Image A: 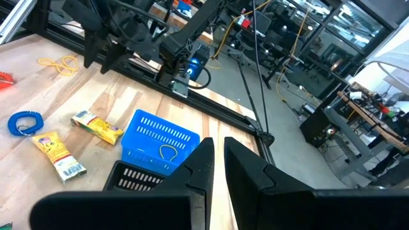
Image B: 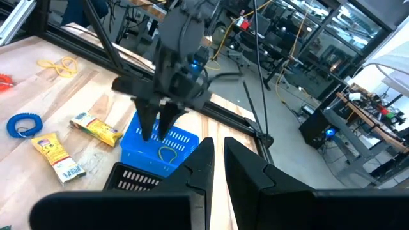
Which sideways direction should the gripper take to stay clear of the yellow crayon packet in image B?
right
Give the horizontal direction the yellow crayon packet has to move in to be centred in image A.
right
